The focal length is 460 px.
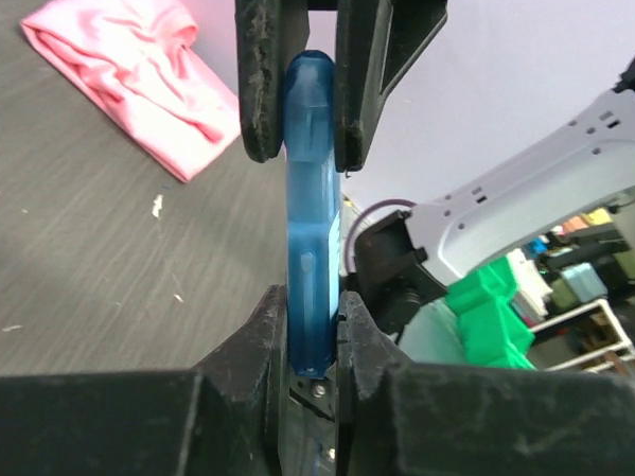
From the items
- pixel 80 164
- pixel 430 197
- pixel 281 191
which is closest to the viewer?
pixel 80 164

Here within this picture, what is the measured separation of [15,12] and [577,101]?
66.5 centimetres

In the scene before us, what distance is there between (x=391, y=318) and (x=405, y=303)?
21mm

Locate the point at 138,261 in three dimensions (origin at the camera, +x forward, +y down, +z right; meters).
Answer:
(0.352, 0.018, -0.138)

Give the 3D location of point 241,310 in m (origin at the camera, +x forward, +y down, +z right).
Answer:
(0.411, 0.065, -0.069)

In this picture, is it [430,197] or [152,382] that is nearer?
[152,382]

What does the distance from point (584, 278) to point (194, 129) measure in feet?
14.175

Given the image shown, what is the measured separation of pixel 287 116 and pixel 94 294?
0.856ft

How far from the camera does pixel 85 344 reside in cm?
28.2

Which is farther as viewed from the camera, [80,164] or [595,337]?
[595,337]

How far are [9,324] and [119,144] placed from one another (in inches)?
7.89

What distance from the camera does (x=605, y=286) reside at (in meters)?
3.950

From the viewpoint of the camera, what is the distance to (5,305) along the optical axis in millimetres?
259

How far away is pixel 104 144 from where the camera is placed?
390 millimetres

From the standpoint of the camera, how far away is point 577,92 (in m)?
0.625

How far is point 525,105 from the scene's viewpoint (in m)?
0.645

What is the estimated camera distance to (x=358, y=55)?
89 mm

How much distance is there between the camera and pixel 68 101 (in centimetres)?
38.5

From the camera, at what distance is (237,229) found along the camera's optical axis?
1.553 feet

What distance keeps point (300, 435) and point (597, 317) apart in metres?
3.858

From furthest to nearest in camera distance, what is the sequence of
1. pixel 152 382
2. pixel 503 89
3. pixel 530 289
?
1. pixel 530 289
2. pixel 503 89
3. pixel 152 382

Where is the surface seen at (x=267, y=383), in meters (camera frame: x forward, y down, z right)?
(0.077, 0.024, -0.008)
